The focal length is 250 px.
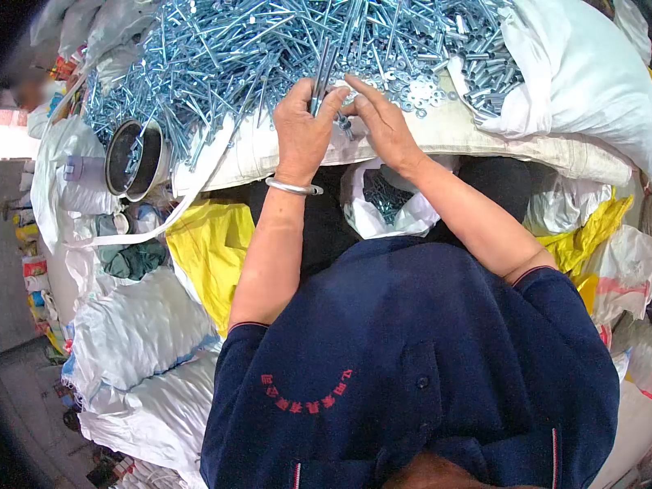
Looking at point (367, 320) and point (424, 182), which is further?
point (424, 182)

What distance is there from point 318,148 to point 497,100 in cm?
30.9

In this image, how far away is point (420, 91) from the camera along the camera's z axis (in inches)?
13.41

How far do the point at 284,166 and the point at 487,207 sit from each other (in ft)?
0.86

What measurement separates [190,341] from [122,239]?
40.5 cm

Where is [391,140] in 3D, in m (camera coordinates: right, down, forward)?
(0.079, -0.127, 0.281)

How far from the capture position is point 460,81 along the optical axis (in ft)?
1.04

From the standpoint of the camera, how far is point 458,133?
34.0cm

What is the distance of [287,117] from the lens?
250mm

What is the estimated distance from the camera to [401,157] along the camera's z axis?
0.954 feet

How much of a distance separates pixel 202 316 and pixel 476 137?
830mm

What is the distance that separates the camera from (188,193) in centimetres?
48.0

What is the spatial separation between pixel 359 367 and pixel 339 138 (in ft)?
1.11

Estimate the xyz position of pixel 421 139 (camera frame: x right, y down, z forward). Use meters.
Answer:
(0.153, -0.173, 0.363)

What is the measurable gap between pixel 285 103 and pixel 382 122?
118mm

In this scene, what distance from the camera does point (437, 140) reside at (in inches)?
13.99

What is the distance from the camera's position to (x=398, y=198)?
81.3 cm

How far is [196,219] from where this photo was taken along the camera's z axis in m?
0.62

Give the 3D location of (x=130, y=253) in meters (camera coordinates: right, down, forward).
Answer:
(-0.668, 0.033, 0.663)

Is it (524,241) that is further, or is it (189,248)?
(189,248)
